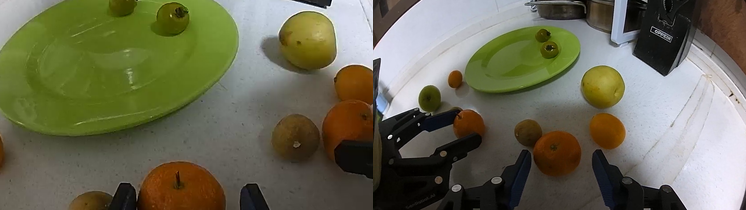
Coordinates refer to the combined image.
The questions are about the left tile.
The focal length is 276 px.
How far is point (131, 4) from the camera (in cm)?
26.4
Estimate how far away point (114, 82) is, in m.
0.202
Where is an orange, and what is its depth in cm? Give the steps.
Pixel: (181, 204)
Edges: (137, 204), (225, 204)
Size in the image = 225 - 137 = 88 px
Actual size: about 3.7 cm
Distance = focal length * actual size / size in the image = 276 * 3.7 / 88 = 11.6 cm
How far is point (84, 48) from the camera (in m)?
0.236
